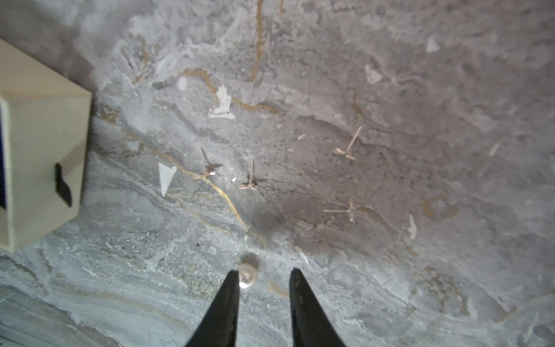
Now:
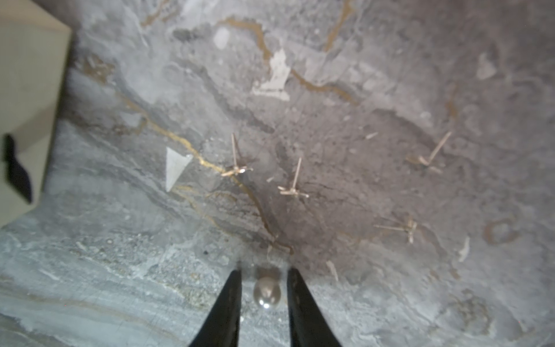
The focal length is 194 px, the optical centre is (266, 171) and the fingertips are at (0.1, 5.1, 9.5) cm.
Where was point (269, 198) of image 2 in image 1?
[237, 194]
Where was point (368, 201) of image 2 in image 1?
[314, 190]
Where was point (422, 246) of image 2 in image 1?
[372, 226]
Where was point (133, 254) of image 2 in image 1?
[145, 250]
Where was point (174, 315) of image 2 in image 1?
[182, 304]
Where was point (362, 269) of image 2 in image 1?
[326, 252]
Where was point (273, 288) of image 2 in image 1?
[251, 272]
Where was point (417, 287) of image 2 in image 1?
[381, 267]
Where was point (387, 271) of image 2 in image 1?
[349, 252]
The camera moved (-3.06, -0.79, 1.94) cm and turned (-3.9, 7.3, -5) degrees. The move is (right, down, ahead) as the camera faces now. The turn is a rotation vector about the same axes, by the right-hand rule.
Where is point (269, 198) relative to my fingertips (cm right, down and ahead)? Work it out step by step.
Match in image 1: (237, 194)
Lens distortion: small
Without the rotation = (237, 194) rotated by (3.9, -7.3, 5) degrees = (210, 177)
Disparity in x = 210 − 269 = -59 px
Pixels from centre = 210 − 266 = -56 px
Depth = (focal length × move right − pixels from centre × move ahead) / disparity = (194 × (-3.06) − (-56) × 1.94) / (-59) = (-593.64 − (-108.64)) / (-59) = -485 / (-59) = 8.2 cm
Right of the camera = (x − centre x) × depth / focal length = (269 − 266) × 8.2 / 194 = 0.1 cm
Down from the camera = (y − centre y) × depth / focal length = (198 − 171) × 8.2 / 194 = 1.1 cm
Offset = (right, down, depth) − fingertips = (0.1, 1.1, 8.2) − (0.1, 5.1, 9.5) = (0.0, -4.0, -1.3) cm
Between the fingers? no
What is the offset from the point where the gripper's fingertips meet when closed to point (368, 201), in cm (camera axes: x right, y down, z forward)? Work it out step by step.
Match in image 1: (314, 190)
Lens distortion: small
Without the rotation = (314, 190) rotated by (3.9, -7.3, 5) degrees = (287, 179)
Disparity in x = 287 − 368 = -81 px
Pixels from centre = 287 − 266 = 21 px
Depth = (focal length × move right − pixels from centre × move ahead) / disparity = (194 × (-3.06) − 21 × 1.94) / (-81) = (-593.64 − 40.74) / (-81) = -634.38 / (-81) = 7.8 cm
Right of the camera = (x − centre x) × depth / focal length = (368 − 266) × 7.8 / 194 = 4.1 cm
Down from the camera = (y − centre y) × depth / focal length = (201 − 171) × 7.8 / 194 = 1.2 cm
Offset = (right, down, depth) − fingertips = (4.1, 1.2, 7.8) − (0.1, 5.1, 9.5) = (4.0, -3.9, -1.7) cm
Between the fingers? no
